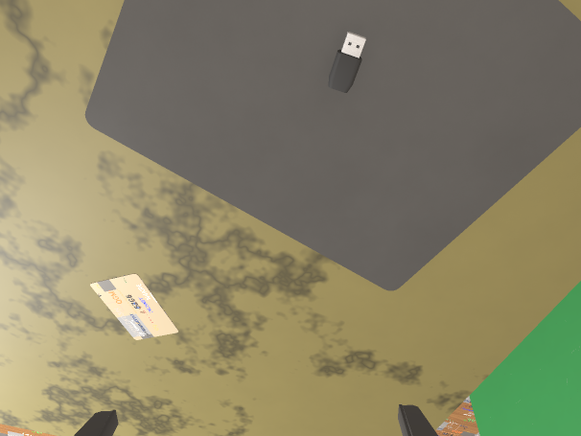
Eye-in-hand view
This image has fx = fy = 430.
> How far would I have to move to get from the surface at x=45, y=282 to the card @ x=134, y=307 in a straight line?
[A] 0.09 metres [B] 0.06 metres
[A] 0.09 metres
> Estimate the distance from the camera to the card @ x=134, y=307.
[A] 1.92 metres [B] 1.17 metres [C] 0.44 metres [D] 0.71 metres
[C] 0.44 metres
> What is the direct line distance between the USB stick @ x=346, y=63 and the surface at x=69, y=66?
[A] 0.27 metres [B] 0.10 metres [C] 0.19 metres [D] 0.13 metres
[C] 0.19 metres
